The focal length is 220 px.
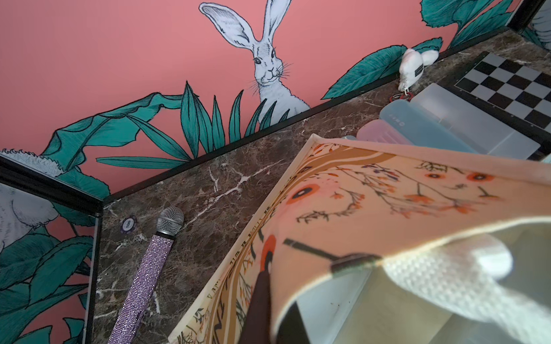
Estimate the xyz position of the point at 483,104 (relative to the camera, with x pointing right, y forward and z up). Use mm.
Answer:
(419, 446, 128)

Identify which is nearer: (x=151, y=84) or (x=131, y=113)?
(x=151, y=84)

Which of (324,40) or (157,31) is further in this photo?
(324,40)

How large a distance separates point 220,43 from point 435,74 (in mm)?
509

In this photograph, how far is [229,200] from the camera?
0.50 m

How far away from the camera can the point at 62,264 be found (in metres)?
0.48

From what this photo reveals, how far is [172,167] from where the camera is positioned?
0.59 m

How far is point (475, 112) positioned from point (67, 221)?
91.8cm

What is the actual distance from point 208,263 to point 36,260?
332mm

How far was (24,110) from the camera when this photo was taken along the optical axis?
1.187ft

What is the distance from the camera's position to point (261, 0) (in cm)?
35.6

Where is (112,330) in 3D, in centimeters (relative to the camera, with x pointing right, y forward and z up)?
(-27.9, 39.6, -25.3)

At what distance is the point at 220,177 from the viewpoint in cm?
52.8

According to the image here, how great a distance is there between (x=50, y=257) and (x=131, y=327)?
0.786 ft

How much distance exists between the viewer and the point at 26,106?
1.178 ft

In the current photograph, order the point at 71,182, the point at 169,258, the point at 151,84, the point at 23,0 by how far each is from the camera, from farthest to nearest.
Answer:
the point at 71,182, the point at 169,258, the point at 151,84, the point at 23,0

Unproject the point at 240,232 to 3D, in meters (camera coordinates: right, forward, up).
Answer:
(-0.072, 0.462, -0.114)

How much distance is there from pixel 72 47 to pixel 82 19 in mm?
47

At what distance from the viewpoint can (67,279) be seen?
1.589ft

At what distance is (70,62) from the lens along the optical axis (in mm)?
331

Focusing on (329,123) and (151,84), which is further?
(329,123)

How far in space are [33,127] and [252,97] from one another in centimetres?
40.6

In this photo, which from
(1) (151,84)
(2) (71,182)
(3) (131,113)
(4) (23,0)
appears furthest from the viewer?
(2) (71,182)
